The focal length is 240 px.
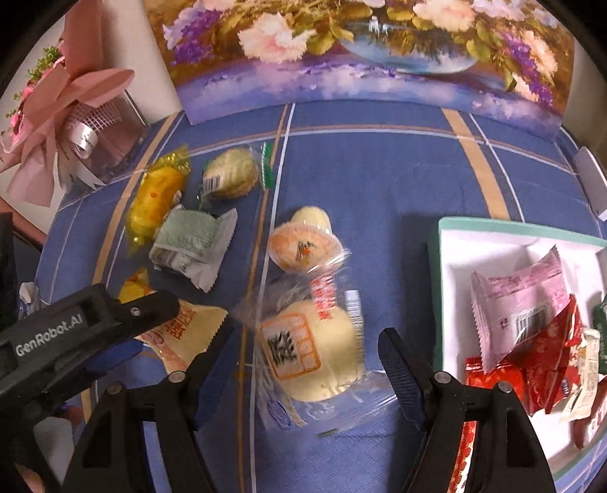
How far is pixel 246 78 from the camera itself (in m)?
0.234

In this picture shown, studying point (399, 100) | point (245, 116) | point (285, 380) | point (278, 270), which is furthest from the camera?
point (245, 116)

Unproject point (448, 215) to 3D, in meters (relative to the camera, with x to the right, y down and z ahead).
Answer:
(0.116, -0.028, 0.163)

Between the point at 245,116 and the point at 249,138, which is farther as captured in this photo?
the point at 245,116

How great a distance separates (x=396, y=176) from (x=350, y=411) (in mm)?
184

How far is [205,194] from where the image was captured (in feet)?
0.635

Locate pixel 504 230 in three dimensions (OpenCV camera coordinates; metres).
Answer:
(0.147, -0.016, 0.125)

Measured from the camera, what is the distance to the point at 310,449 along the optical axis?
10.9 cm

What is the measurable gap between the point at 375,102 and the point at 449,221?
197mm

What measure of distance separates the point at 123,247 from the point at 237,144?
0.178m

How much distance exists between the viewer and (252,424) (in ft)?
0.401

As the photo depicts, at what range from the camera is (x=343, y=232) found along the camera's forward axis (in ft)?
0.561

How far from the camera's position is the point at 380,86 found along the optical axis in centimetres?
22.5

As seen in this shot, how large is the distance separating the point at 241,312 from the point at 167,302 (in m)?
0.055

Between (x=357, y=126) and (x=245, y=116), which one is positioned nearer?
(x=357, y=126)

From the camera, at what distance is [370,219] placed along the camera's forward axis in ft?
0.565

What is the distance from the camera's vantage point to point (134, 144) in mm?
302

